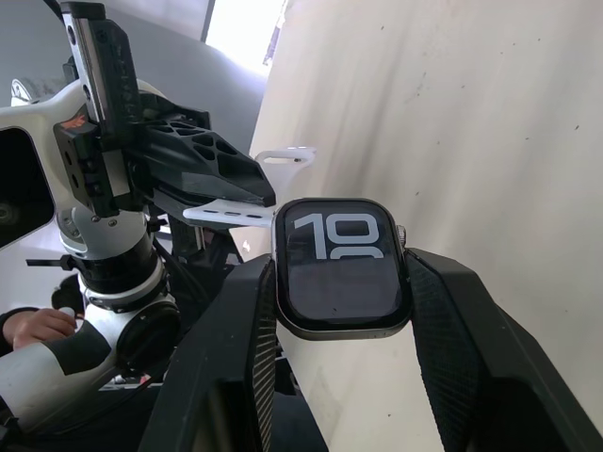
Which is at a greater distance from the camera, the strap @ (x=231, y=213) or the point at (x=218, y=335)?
The farther one is the strap @ (x=231, y=213).

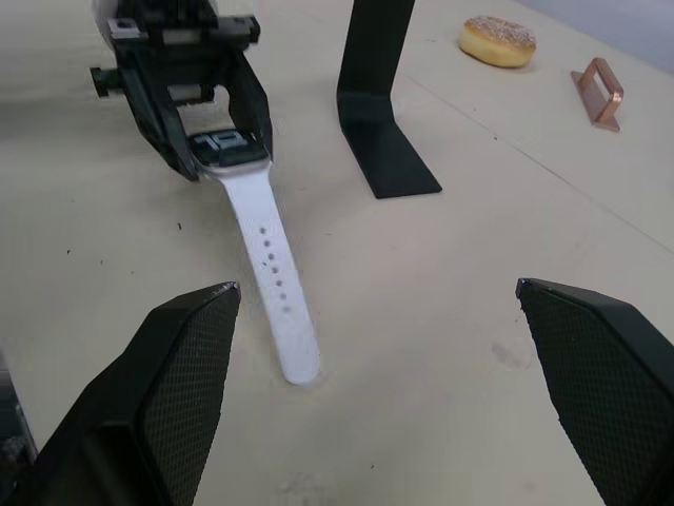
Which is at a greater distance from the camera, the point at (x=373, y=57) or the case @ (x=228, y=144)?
The farther one is the point at (x=373, y=57).

